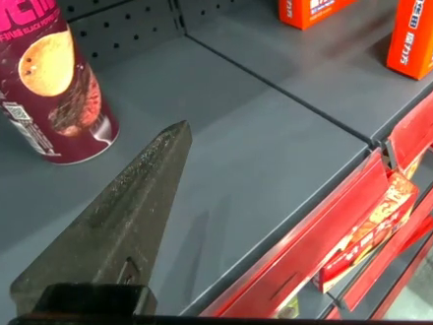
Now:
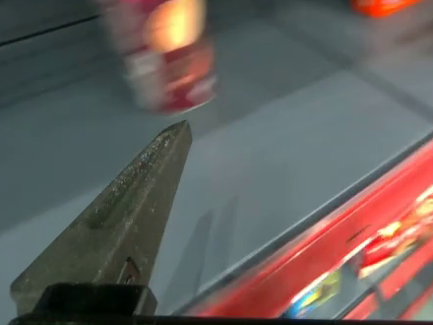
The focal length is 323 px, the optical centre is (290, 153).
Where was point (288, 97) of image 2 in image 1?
[206, 129]
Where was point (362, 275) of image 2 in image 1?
[324, 290]
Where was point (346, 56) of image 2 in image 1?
[271, 75]
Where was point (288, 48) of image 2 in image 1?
[208, 71]
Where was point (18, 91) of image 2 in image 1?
out of view
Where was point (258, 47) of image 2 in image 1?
[174, 72]
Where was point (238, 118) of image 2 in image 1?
hidden
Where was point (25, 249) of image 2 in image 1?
out of view
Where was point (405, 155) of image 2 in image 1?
[333, 185]
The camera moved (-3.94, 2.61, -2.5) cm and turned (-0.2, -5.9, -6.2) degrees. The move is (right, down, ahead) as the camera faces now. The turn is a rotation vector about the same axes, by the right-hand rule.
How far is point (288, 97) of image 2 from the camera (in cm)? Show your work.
In image 1: (206, 129)
Lens distortion: small
Corrected for the turn = (206, 129) rotated by (0.2, 5.9, 6.2) degrees = (244, 121)
Parallax in x = 244 − 288 = -44 px
Pixels from centre = 244 − 290 = -46 px
Depth = (focal length × move right − pixels from centre × move ahead) / parallax = (323 × (-3.94) − (-46) × (-2.5)) / (-44) = (-1272.62 − 115) / (-44) = -1387.62 / (-44) = 31.5 cm
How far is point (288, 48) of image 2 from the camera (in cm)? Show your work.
In image 1: (208, 71)
Lens distortion: small
Corrected for the turn = (208, 71) rotated by (0.2, 5.9, 6.2) degrees = (252, 65)
Parallax in x = 252 − 288 = -36 px
Pixels from centre = 252 − 290 = -38 px
Depth = (focal length × move right − pixels from centre × move ahead) / parallax = (323 × (-3.94) − (-38) × (-2.5)) / (-36) = (-1272.62 − 95) / (-36) = -1367.62 / (-36) = 38.0 cm
